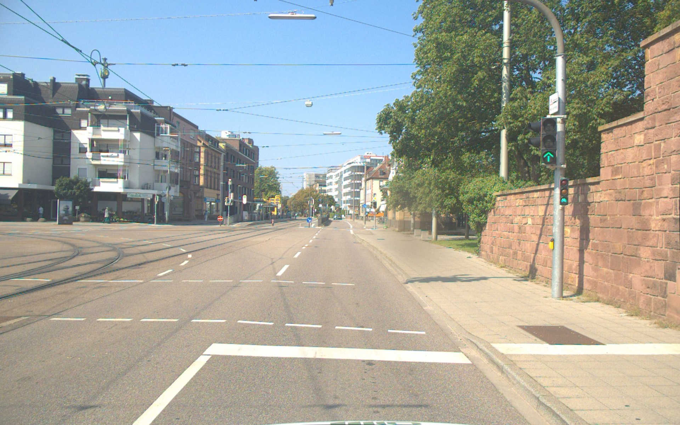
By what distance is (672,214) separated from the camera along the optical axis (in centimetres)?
798

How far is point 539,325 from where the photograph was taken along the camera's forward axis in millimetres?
7735

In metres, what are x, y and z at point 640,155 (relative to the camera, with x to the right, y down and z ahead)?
(4.59, -0.79, 8.92)

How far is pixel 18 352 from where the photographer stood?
6.34m

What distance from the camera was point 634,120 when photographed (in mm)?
9058

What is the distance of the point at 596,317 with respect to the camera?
8.29m

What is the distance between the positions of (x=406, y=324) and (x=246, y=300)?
10.1 feet

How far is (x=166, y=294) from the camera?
34.7ft

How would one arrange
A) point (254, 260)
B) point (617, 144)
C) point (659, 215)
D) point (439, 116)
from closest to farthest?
point (659, 215) < point (617, 144) < point (254, 260) < point (439, 116)

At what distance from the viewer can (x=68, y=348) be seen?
21.1ft

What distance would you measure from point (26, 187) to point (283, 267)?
5304cm

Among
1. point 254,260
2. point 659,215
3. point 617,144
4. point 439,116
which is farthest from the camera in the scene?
point 439,116

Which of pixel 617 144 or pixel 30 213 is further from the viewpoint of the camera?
pixel 30 213

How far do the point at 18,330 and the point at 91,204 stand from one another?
6416cm

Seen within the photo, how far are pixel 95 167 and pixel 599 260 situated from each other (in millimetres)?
65296

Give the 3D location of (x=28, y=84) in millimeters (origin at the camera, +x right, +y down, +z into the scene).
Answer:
(-36784, -13747, 66336)

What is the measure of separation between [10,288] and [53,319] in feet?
12.8

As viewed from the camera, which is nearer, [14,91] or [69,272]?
[69,272]

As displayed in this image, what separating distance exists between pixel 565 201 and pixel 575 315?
3.88 metres

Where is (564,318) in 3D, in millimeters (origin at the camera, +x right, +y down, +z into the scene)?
(3194, 1518, 8332)

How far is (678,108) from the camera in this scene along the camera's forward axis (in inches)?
309

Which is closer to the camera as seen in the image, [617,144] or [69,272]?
[617,144]

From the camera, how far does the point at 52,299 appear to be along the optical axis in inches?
391
